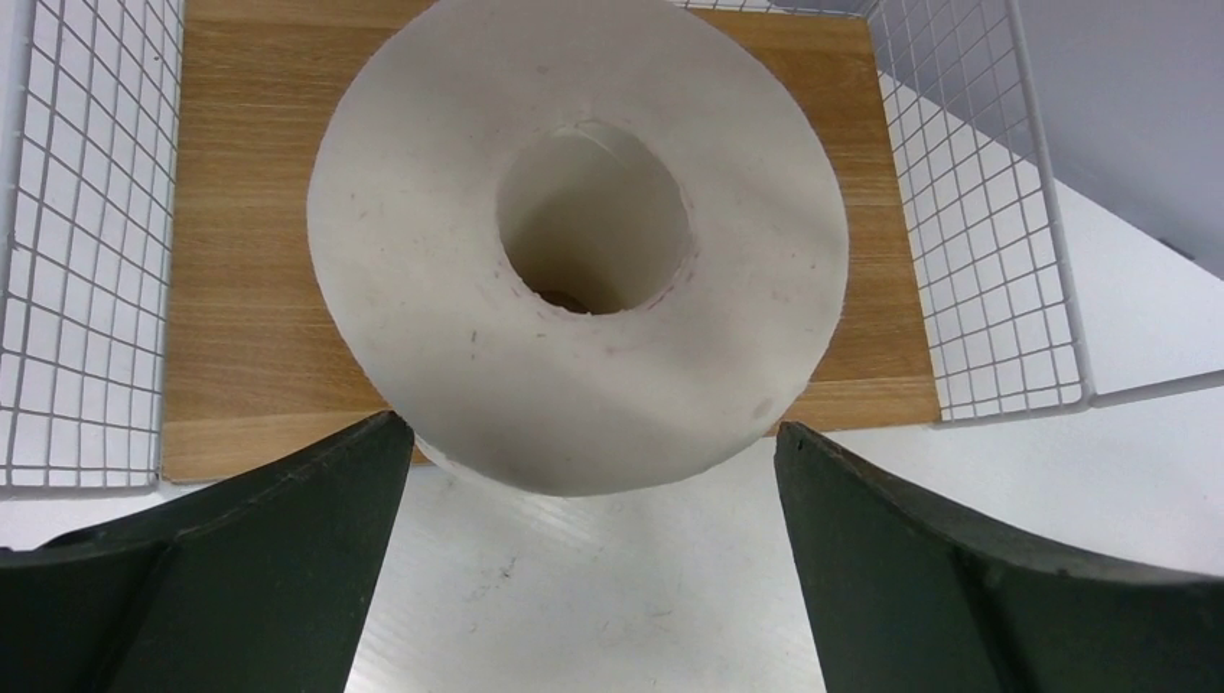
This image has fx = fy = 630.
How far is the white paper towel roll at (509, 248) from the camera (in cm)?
12.0
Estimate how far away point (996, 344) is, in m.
0.28
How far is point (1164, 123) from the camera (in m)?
0.28
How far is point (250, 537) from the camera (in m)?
0.09
